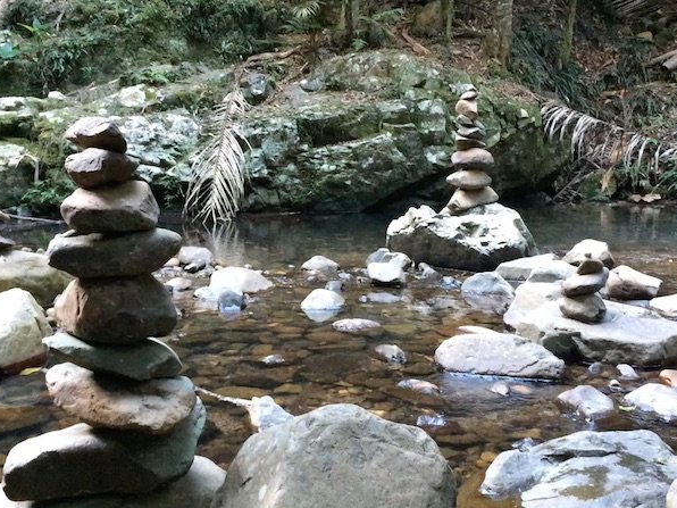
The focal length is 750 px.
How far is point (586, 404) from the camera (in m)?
3.461
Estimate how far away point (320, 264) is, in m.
6.977
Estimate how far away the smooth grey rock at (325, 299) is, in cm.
544.1
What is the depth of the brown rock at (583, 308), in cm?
437.1
